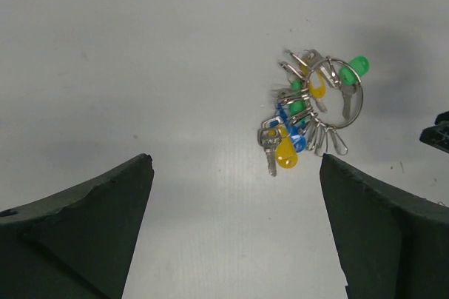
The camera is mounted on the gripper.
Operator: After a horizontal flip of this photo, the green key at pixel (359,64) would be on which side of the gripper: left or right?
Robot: left
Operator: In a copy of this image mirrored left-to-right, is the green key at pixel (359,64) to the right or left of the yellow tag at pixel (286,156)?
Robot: left
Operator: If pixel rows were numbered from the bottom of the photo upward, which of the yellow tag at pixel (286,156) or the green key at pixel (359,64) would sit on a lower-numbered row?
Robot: the yellow tag
